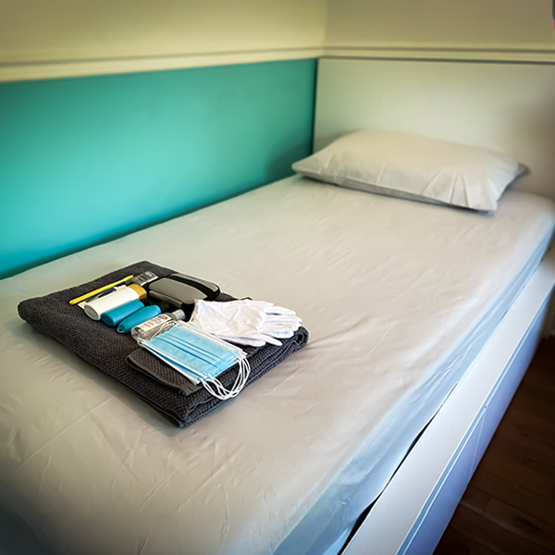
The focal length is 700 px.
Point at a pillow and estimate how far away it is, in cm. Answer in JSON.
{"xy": [413, 168], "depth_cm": 212.1}
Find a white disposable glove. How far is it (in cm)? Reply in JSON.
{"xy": [246, 321], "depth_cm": 136.1}
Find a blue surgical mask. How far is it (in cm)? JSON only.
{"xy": [200, 357], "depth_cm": 126.5}
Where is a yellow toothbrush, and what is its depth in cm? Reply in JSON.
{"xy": [99, 290], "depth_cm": 151.8}
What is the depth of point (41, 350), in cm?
138.7
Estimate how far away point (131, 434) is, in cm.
119.4
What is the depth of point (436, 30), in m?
2.291
